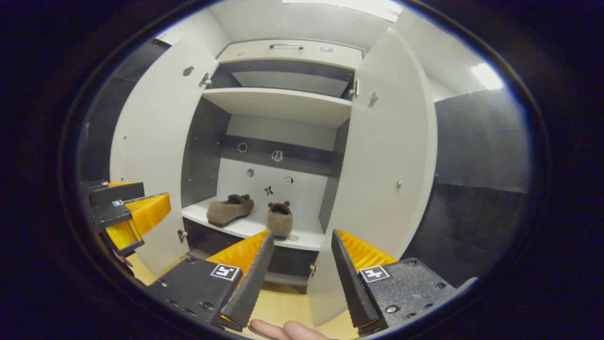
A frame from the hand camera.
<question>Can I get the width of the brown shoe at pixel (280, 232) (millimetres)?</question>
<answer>70</answer>
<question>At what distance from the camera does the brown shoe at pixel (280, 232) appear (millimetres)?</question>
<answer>388</answer>
